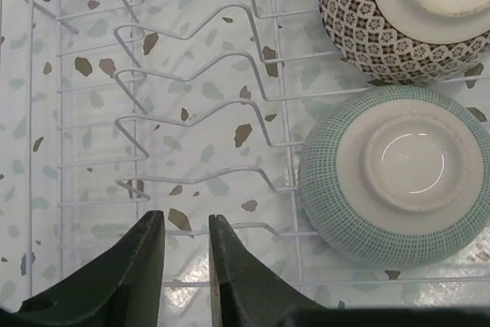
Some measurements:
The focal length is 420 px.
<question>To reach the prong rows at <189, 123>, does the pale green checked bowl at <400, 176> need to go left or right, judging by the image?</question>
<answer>left</answer>
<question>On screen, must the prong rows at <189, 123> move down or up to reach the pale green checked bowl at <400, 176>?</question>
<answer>down</answer>
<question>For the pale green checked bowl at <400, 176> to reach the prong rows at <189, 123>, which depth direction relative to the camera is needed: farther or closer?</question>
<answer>farther</answer>
